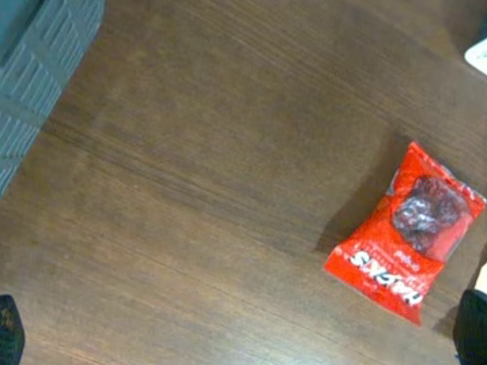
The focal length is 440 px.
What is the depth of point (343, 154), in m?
0.476
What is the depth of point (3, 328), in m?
0.088
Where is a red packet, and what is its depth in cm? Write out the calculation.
Pixel: (387, 262)
Opposite edges: (369, 297), (449, 172)
Span in pixels = √((449 - 369)² + (297 - 172)²) = 148 px
True span ≈ 15.8 cm
Depth = focal length × true span / span in pixels = 440 × 15.8 / 148 = 47.0 cm
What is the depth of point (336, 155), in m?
0.475
